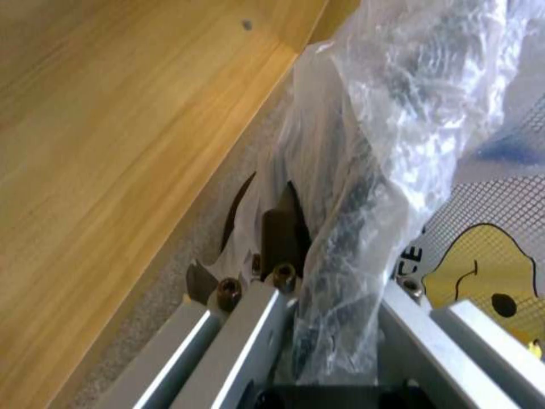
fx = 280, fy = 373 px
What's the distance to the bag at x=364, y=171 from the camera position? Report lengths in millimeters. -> 93 mm
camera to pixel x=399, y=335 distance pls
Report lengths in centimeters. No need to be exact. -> 8 cm
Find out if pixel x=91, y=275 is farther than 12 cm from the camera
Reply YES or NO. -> YES
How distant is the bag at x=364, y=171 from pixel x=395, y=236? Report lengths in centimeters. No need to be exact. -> 2 cm
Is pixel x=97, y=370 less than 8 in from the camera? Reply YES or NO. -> NO
